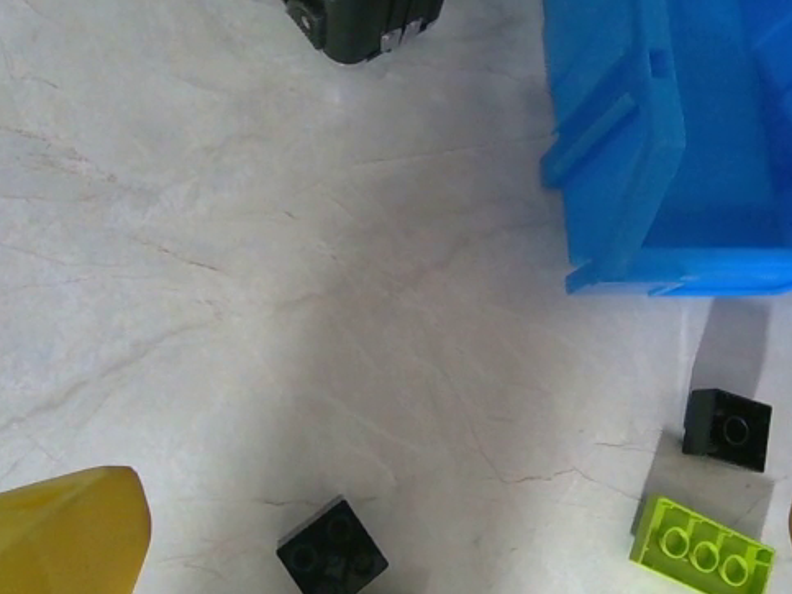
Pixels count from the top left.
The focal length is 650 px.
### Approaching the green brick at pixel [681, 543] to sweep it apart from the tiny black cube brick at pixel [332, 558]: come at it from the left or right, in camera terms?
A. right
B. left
B.

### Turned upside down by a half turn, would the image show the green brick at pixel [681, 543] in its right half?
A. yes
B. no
B.

